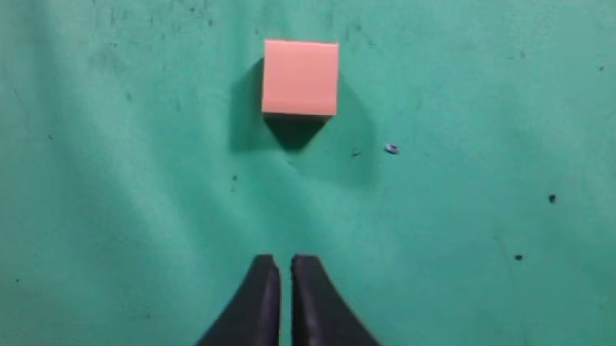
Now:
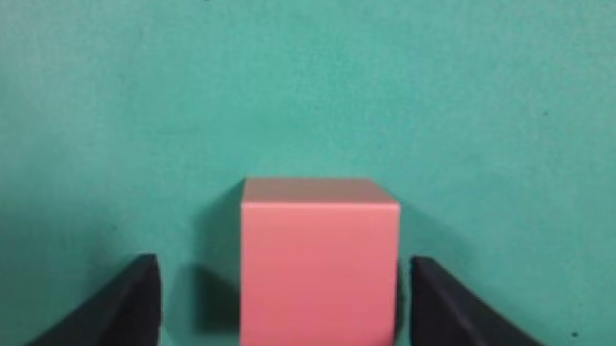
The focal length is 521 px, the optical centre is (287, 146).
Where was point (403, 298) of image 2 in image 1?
on the gripper
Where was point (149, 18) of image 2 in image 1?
out of view
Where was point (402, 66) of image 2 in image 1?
out of view
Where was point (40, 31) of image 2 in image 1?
out of view
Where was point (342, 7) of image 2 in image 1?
out of view
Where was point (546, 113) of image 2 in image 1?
out of view
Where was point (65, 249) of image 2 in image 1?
out of view
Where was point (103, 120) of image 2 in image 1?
out of view
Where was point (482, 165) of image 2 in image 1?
out of view
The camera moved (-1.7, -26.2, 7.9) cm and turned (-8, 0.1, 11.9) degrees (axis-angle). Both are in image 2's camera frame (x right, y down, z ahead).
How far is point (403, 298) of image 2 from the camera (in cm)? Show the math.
Same point in image 1: it moves with the camera, so can't triangulate
Depth by eye ≈ 13.8 cm
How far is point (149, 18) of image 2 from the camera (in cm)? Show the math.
Same point in image 1: out of view, so can't triangulate
Depth by eye ≈ 12.9 cm
